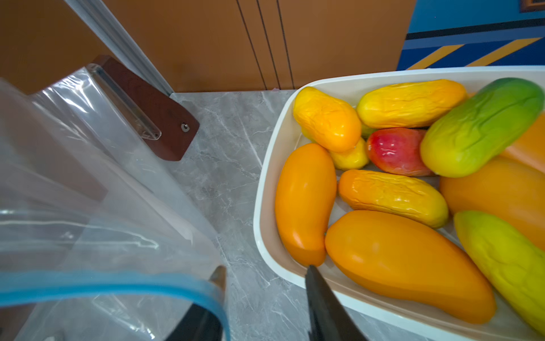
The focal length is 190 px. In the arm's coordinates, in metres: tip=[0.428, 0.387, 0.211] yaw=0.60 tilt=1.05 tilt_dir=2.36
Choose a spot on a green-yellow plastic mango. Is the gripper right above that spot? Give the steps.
Green-yellow plastic mango: at (472, 134)
Spot straight below the gripper: (302, 285)
Error right in the picture ≈ 0.173 m
Error up in the picture ≈ 0.113 m
Picture right, in the arm's axes = (cos(yaw), sin(yaw)) = (cos(0.60), sin(0.60)) = (0.825, 0.565)
Picture up, in the arm's axes = (-sin(yaw), cos(yaw)) = (-0.565, 0.825)
Move = error right × picture right + error up × picture up = 0.173 × (0.825, 0.565) + 0.113 × (-0.565, 0.825) = (0.079, 0.191) m
Target = tip + move = (0.428, 0.387) + (0.079, 0.191) = (0.507, 0.578) m
Distance to move = √(0.079² + 0.191²) = 0.207 m
Lined up (within 0.02 m)? 0.207 ≥ 0.02, so no
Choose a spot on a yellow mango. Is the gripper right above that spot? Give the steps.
Yellow mango: at (406, 104)
Spot straight below the gripper: (302, 285)
Error right in the picture ≈ 0.140 m
Error up in the picture ≈ 0.171 m
Picture right, in the arm's axes = (cos(yaw), sin(yaw)) = (cos(0.60), sin(0.60)) = (0.825, 0.565)
Picture up, in the arm's axes = (-sin(yaw), cos(yaw)) = (-0.565, 0.825)
Move = error right × picture right + error up × picture up = 0.140 × (0.825, 0.565) + 0.171 × (-0.565, 0.825) = (0.019, 0.220) m
Target = tip + move = (0.428, 0.387) + (0.019, 0.220) = (0.447, 0.607) m
Distance to move = √(0.019² + 0.220²) = 0.221 m
Lined up (within 0.02 m)? 0.221 ≥ 0.02, so no
